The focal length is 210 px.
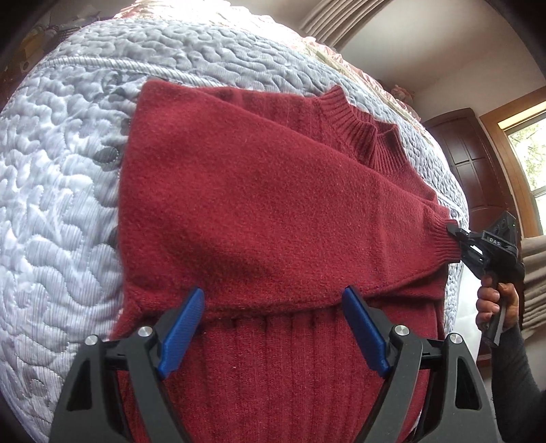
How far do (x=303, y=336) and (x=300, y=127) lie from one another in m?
0.188

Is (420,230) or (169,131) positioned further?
(420,230)

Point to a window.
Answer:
[532,164]

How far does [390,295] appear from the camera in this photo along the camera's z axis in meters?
0.200

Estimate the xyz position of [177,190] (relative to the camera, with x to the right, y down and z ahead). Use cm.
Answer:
(-5.9, -2.6, 11.7)

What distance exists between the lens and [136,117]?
10.7cm

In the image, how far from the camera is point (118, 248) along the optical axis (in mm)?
102

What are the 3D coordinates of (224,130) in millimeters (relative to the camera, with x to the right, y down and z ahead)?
(-36, -75, 139)

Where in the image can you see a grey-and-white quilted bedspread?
[61,191]

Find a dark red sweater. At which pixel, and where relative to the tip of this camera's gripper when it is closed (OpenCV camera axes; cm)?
(259, 204), offset (-0.9, -5.4, 1.6)

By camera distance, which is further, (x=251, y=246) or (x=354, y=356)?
(x=354, y=356)

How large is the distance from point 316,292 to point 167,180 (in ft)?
0.433

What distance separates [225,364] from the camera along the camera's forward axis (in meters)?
0.113

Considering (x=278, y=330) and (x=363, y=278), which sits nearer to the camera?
(x=278, y=330)

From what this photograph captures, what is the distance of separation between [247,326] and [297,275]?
0.164ft

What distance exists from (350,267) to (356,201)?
0.063m

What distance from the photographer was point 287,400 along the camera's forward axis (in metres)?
0.125

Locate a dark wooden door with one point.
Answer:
[474, 160]

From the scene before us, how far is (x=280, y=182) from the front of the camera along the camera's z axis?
0.157 meters

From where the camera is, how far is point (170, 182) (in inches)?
4.57

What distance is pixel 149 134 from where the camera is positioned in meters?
0.108

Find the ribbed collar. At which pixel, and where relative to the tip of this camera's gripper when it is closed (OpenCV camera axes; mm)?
(362,136), offset (109, -151, 91)
